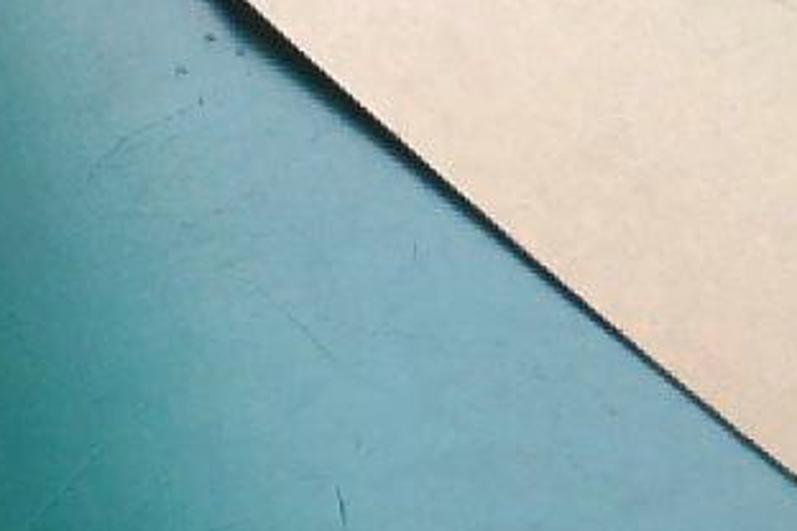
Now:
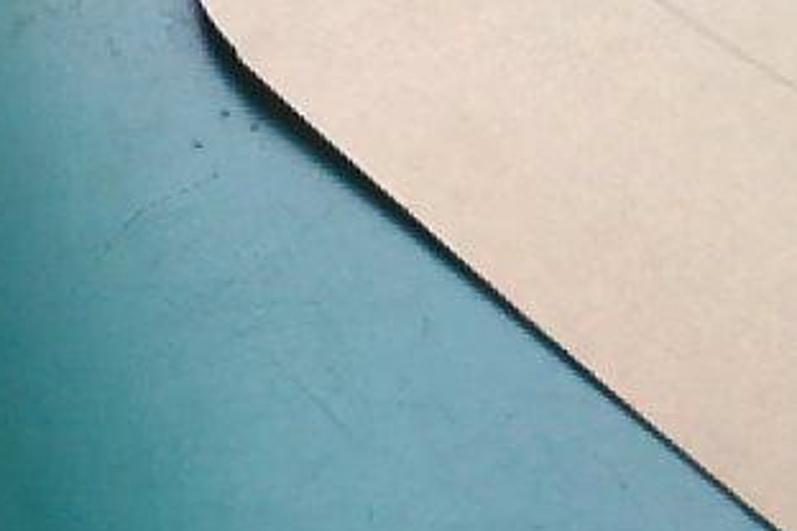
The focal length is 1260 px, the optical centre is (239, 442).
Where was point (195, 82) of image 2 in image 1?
[179, 6]
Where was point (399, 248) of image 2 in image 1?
[387, 174]
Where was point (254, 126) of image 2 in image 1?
[239, 50]
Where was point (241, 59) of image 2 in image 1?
out of view
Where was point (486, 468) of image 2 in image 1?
[475, 395]
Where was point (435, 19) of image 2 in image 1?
out of view
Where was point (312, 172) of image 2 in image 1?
[299, 97]
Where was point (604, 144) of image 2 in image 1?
[596, 65]
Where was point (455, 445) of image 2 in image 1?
[444, 373]
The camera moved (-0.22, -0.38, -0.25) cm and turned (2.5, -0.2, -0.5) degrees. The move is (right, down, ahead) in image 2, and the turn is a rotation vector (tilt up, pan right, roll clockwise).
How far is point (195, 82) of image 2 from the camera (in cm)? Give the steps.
Match in image 1: (179, 6)
Lens distortion: small
Without the rotation = (179, 6) rotated by (-2.5, 0.2, 0.5) degrees = (188, 66)
Shift in y = 66 - 82 = -16 px
Pixels from centre = 66 - 442 = -376 px
Depth = (focal length × move down - pixels from centre × move ahead) / shift = (1260 × (-0.38) - (-376) × (-0.25)) / (-16) = (-478.8 - 94) / (-16) = -572.8 / (-16) = 35.8 cm
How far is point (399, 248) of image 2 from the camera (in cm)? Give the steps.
Match in image 1: (387, 174)
Lens distortion: small
Without the rotation = (387, 174) rotated by (-2.5, 0.2, 0.5) degrees = (392, 232)
Shift in y = 232 - 248 = -16 px
Pixels from centre = 232 - 442 = -210 px
Depth = (focal length × move down - pixels from centre × move ahead) / shift = (1260 × (-0.38) - (-210) × (-0.25)) / (-16) = (-478.8 - 52.5) / (-16) = -531.3 / (-16) = 33.2 cm
